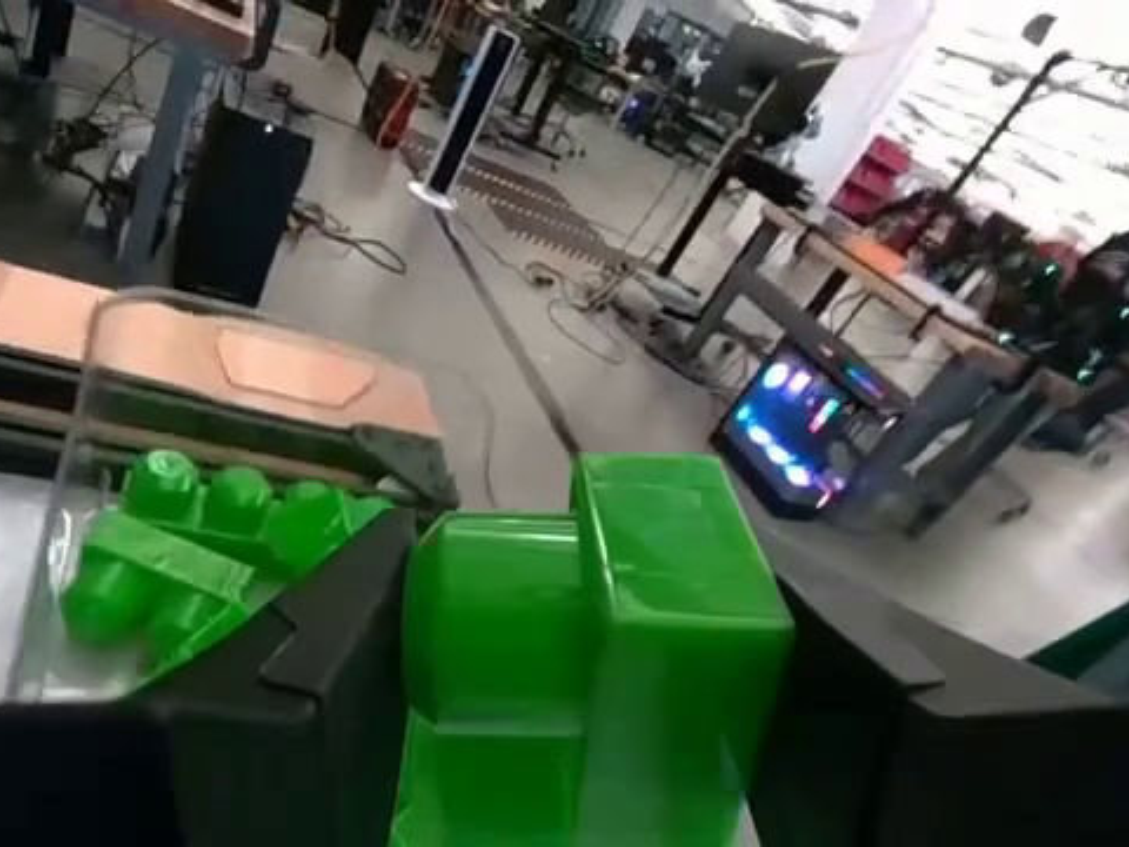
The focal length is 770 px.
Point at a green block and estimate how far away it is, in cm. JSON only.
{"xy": [598, 634], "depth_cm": 8.0}
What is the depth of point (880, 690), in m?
0.061
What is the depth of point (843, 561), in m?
2.634
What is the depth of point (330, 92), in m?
4.782
